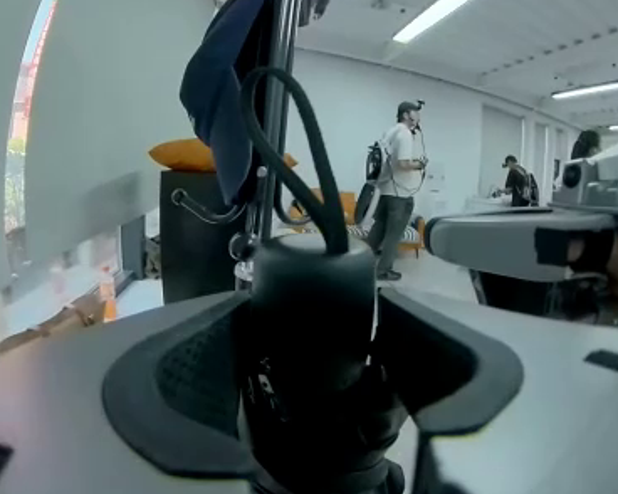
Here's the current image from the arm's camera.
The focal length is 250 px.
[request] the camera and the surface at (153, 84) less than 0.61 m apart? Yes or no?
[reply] no
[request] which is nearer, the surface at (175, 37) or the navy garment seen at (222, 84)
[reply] the navy garment seen at (222, 84)
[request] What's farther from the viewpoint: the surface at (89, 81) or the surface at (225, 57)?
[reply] the surface at (89, 81)
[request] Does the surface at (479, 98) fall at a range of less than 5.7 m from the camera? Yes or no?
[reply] yes
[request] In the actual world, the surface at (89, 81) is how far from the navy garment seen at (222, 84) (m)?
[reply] about 0.757 m
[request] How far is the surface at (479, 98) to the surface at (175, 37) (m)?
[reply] about 4.358 m
